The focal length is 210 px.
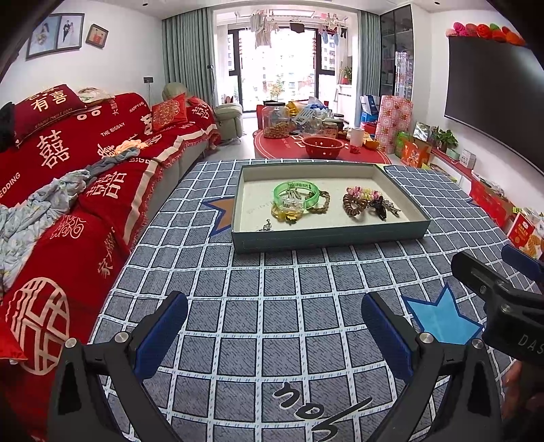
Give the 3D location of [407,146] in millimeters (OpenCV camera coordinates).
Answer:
(1562, -1016, 1948)

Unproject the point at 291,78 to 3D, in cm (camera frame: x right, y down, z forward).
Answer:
(36.1, -332.8, 364.1)

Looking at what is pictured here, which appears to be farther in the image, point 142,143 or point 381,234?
point 142,143

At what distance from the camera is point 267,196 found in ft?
1.21

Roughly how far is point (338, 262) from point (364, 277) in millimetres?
38

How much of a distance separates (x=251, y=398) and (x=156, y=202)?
1156mm

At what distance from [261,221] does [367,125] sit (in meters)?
2.78

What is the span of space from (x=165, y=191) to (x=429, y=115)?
306.7cm

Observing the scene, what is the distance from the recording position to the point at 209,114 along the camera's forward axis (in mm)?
1886

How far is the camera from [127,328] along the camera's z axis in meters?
0.18

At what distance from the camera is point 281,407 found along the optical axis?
0.416ft

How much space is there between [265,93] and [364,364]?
488.0 centimetres

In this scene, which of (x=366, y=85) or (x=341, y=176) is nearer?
(x=341, y=176)

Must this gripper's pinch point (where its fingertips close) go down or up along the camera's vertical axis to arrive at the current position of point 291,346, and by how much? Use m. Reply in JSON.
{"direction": "down", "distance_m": 0.069}

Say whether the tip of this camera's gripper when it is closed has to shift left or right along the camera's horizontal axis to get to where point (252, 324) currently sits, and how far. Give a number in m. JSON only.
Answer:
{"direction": "left", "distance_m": 0.021}

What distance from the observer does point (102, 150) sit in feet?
3.41

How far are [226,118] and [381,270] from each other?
2.48 metres

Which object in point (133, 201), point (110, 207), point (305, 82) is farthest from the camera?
point (305, 82)

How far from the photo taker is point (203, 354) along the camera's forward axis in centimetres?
16.4

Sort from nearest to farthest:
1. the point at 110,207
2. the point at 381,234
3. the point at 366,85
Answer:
1. the point at 381,234
2. the point at 110,207
3. the point at 366,85

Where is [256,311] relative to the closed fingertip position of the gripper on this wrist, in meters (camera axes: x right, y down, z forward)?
(-0.018, 0.045, 0.072)

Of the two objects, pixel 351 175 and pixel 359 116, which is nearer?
pixel 351 175

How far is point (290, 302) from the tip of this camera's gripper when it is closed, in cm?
8.9

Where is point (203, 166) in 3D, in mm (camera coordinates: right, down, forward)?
(-183, -170, 500)

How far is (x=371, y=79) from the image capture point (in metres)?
2.44

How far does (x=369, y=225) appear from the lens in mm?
249

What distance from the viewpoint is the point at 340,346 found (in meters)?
0.17
